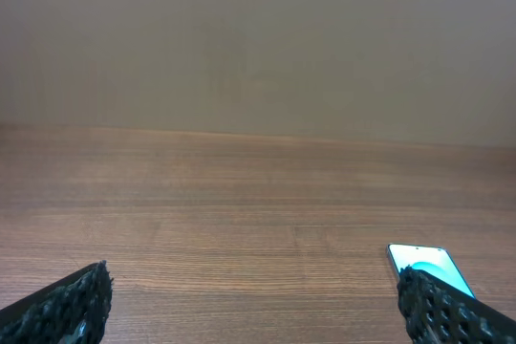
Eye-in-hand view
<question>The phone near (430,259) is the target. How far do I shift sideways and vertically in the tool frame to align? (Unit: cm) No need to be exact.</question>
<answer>You'd move 18 cm right and 16 cm down.</answer>
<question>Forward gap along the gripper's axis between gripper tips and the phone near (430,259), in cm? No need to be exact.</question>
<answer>I'd say 19 cm.</answer>
